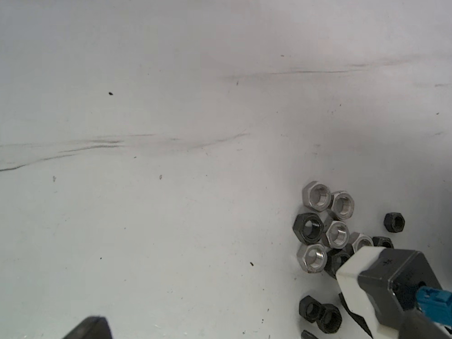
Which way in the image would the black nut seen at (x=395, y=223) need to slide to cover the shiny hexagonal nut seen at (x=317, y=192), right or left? Left.
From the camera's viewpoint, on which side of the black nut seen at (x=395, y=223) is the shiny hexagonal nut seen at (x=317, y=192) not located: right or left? Right.
